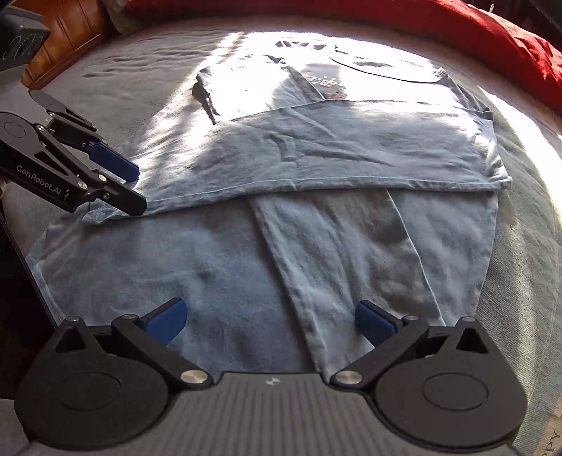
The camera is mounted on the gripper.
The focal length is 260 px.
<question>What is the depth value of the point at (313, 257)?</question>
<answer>About 161 millimetres.</answer>
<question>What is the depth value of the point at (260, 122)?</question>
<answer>About 228 millimetres.</answer>
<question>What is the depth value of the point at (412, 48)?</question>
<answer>About 355 millimetres.</answer>
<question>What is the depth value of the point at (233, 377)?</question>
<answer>About 54 millimetres.</answer>
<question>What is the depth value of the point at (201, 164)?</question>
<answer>About 214 millimetres.</answer>
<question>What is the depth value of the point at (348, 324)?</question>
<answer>About 142 millimetres.</answer>
